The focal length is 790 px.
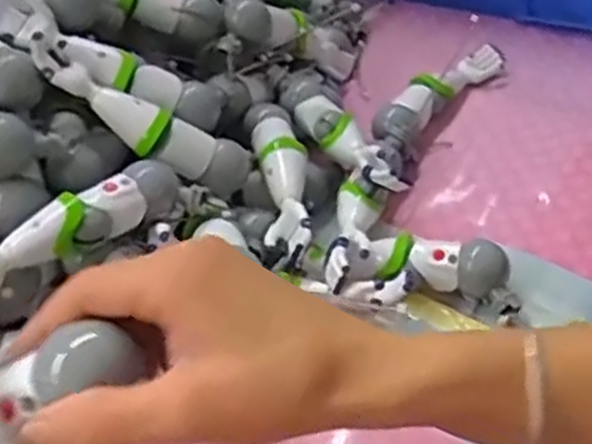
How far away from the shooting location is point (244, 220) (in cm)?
51.2

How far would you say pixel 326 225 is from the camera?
565mm

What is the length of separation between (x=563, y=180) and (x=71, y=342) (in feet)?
1.28

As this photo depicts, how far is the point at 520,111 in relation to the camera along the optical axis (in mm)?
626

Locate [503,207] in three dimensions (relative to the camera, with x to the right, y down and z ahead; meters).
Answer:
(0.148, -0.010, 0.548)

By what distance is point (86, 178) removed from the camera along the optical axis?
50.5 cm

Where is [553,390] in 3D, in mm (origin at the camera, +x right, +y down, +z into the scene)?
(100, 66, 300)

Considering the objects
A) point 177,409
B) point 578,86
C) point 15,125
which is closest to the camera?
point 177,409

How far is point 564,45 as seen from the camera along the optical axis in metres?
0.69

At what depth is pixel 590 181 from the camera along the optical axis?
55.3 cm

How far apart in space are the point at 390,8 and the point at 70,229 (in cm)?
45.4

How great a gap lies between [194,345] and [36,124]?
275 millimetres

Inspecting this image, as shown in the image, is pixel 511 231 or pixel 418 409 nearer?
pixel 418 409

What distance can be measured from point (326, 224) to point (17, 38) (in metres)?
0.23

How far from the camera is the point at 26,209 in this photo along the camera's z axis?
47.6cm

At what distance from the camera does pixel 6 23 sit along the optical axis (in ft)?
1.64

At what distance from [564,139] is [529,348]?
33.5cm

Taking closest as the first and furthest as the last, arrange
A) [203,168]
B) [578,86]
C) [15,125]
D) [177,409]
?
[177,409] < [15,125] < [203,168] < [578,86]

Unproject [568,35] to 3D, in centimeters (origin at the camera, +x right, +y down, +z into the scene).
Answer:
(24.8, -17.1, 69.0)

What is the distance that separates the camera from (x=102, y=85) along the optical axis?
50.2cm

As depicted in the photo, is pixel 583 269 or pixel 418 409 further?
pixel 583 269

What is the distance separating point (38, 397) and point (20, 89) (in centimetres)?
25.3

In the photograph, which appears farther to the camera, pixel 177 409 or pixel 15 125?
pixel 15 125
